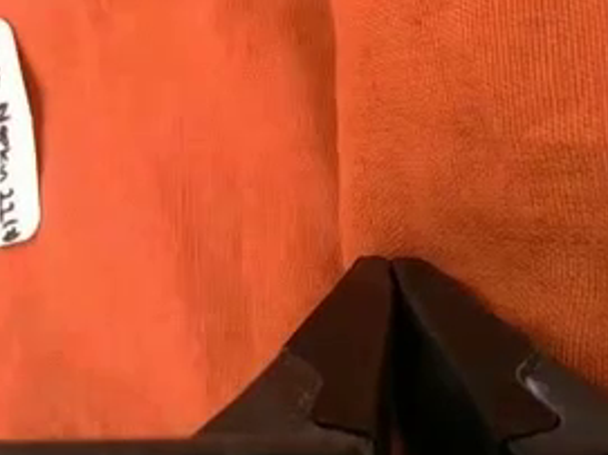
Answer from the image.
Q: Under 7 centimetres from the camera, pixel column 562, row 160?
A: no
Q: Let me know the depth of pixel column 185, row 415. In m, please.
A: 0.146 metres
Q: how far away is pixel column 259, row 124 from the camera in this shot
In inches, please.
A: 5.7 inches
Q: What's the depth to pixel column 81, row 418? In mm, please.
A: 161 millimetres
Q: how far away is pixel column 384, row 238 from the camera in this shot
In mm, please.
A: 126 millimetres
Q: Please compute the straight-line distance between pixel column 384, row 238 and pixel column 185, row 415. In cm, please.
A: 5.4 centimetres
